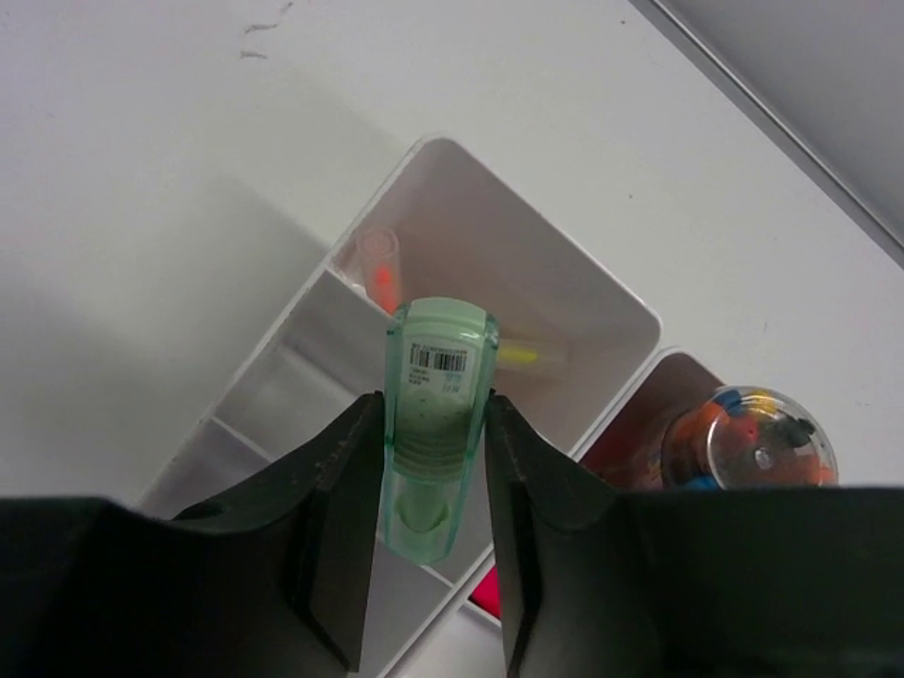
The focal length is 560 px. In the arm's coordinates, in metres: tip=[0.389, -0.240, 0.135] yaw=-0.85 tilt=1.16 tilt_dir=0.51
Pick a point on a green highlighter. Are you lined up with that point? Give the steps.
Green highlighter: at (441, 339)
Going straight down, the gripper lands at: (432, 408)
Error right in the image ≈ -0.006 m
Error up in the image ≈ 0.014 m
Image right, in the arm's axes = (cos(yaw), sin(yaw)) = (cos(-0.85), sin(-0.85)) = (0.660, -0.751)
Image up, in the arm's axes = (-sin(yaw), cos(yaw)) = (0.751, 0.660)
Move = error right × image right + error up × image up = -0.006 × (0.660, -0.751) + 0.014 × (0.751, 0.660) = (0.007, 0.014) m
New position = tip + move = (0.389, -0.240) + (0.007, 0.014) = (0.396, -0.226) m
Length of the move = √(0.007² + 0.014²) = 0.016 m
Lined up (within 0.02 m)? 0.016 < 0.02, so yes
